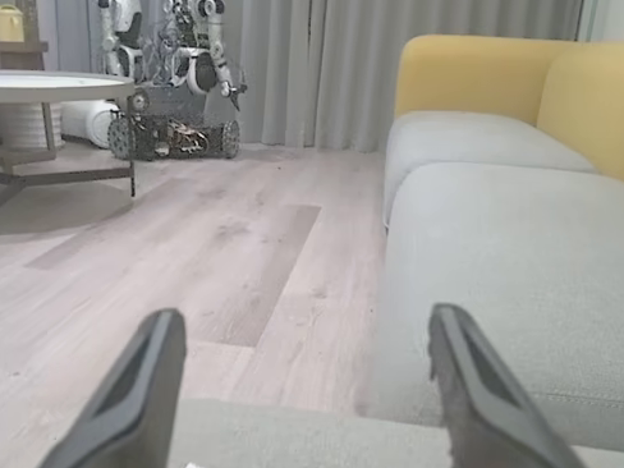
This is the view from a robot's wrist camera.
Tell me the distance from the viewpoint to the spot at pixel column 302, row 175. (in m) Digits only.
3.034
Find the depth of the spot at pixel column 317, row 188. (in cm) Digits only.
279.1
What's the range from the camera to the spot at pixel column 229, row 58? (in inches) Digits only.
146.3
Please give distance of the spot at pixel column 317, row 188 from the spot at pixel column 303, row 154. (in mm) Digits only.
820
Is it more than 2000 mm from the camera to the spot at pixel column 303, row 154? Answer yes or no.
yes
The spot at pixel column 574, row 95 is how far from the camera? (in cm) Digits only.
218.5
